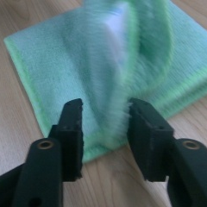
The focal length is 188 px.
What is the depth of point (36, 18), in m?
0.19
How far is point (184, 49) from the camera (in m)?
0.12
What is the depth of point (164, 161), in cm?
6.9
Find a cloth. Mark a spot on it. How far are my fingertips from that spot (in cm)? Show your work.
Where the fingertips would meet: pixel (104, 114), depth ≈ 11.2 cm
Cloth: pixel (49, 56), depth ≈ 14.9 cm
Forward = object depth − fingertip depth = 14.9 − 11.2 = 3.7 cm
Right of the fingertips ≈ -4.0 cm
Down from the fingertips ≈ -4.4 cm
Straight-line distance = √(forward² + right² + down²) = √(3.7² + (-4.0)² + (-4.4)²) = 7.0 cm
